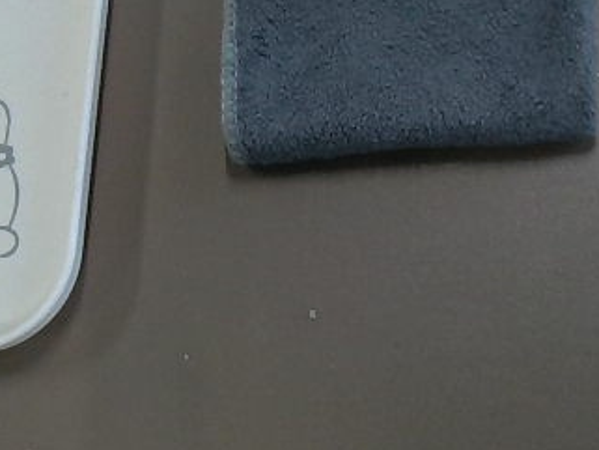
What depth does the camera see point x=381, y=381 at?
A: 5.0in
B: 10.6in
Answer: B
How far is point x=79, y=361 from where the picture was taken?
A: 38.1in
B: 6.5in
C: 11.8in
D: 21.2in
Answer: C
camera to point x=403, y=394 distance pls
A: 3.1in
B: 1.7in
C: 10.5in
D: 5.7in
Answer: C
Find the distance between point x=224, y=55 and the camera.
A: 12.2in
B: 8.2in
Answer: A
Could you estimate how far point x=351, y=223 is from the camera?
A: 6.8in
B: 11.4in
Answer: B
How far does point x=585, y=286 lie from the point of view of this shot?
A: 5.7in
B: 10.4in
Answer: B
